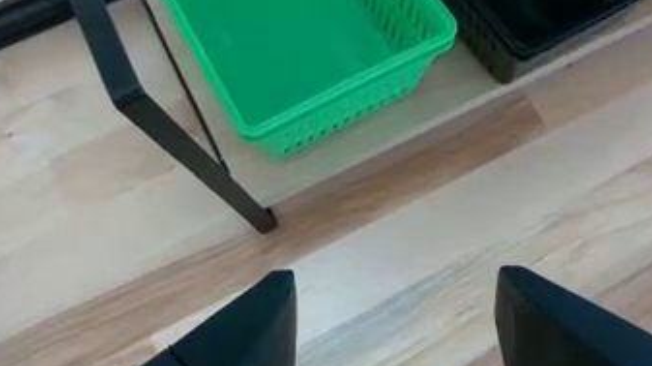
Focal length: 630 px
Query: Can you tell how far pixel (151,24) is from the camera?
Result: Roughly 39.9 centimetres.
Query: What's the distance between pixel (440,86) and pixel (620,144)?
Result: Roughly 12.8 centimetres.
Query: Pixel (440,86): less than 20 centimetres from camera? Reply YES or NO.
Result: NO.
